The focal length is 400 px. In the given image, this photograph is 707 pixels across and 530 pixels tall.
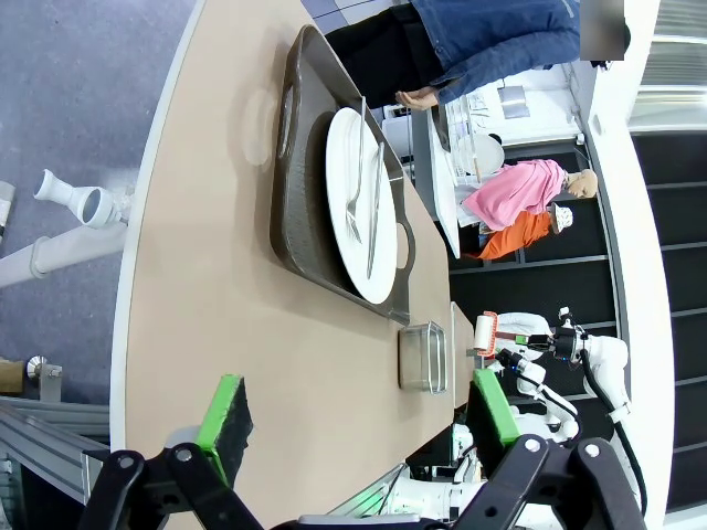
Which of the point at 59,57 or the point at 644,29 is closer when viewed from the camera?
the point at 59,57

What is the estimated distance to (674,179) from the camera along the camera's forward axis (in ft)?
10.898

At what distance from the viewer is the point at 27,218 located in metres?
0.802

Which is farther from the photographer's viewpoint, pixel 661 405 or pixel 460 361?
pixel 661 405

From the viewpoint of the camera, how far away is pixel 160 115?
228mm

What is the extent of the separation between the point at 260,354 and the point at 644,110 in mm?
4875

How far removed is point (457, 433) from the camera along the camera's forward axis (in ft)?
6.639

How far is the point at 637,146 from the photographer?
3515 millimetres

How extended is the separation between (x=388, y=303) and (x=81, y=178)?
0.988 meters

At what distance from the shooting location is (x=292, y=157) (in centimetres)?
37.3

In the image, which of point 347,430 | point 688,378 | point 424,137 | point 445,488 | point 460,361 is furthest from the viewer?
point 688,378

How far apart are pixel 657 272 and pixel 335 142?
4346mm

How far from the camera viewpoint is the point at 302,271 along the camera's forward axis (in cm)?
33.8

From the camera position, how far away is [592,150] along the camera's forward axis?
3739 mm

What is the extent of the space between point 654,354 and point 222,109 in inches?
178.01

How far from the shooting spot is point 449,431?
6.362ft

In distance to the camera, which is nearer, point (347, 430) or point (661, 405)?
point (347, 430)

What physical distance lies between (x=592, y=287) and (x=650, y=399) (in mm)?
1392

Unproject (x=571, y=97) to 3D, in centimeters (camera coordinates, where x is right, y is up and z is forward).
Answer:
(239.9, 190.3, 366.8)

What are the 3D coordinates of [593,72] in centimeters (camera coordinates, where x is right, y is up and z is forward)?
(224.8, 185.7, 294.9)

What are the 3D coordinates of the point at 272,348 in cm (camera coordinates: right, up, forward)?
(-6.6, -6.3, 32.1)

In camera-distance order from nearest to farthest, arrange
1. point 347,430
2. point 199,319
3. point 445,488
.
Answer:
1. point 199,319
2. point 347,430
3. point 445,488

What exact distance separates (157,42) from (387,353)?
56.08 inches
